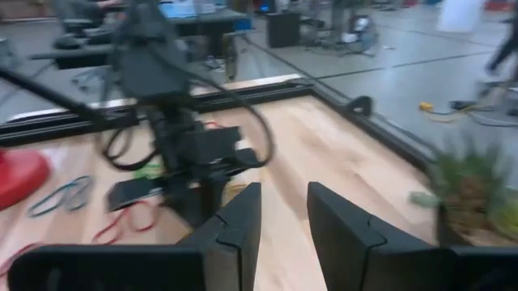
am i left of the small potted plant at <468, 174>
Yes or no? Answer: yes
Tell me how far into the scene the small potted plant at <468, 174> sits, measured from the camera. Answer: 25.8 cm
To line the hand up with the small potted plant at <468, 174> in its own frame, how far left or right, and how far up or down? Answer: 19.5 cm to the right and 6.0 cm down
